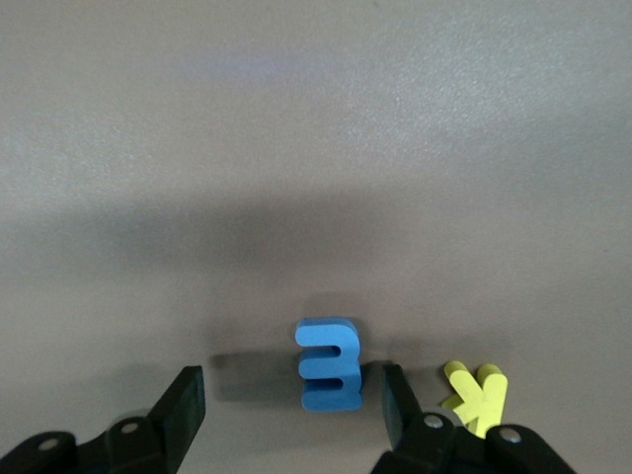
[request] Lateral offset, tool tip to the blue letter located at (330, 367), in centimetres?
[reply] 1.5 centimetres right
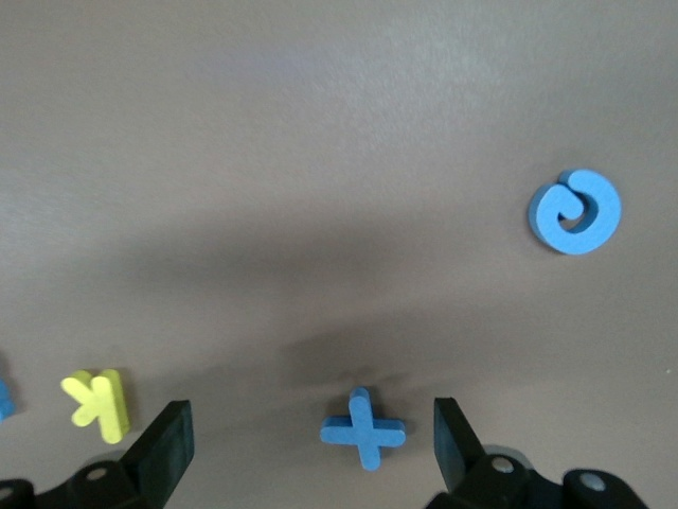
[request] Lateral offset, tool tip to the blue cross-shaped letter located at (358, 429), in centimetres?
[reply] 1.8 centimetres right
